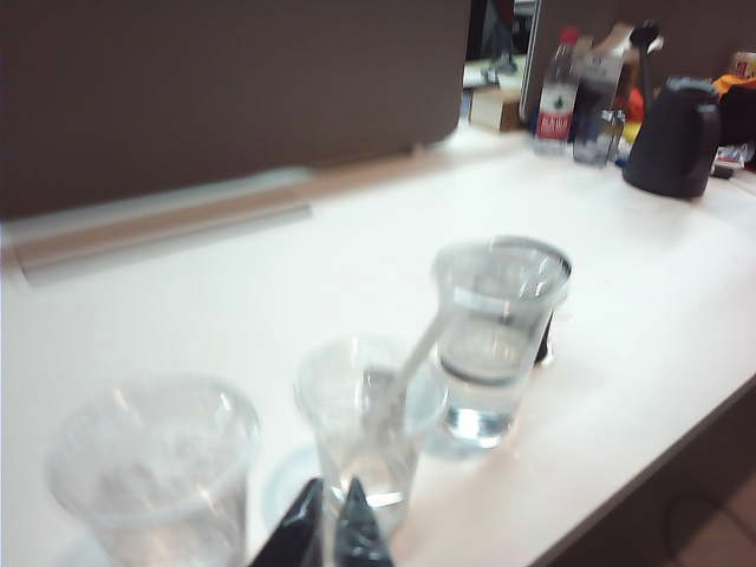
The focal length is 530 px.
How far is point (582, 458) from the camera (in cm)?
42.8
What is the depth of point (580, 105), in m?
1.095
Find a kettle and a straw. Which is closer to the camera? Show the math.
Kettle: at (673, 135), depth ≈ 87.3 cm
Straw: at (414, 356), depth ≈ 34.4 cm
Depths: 34.4 < 87.3
Closer to the camera: straw
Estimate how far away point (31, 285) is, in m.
0.613
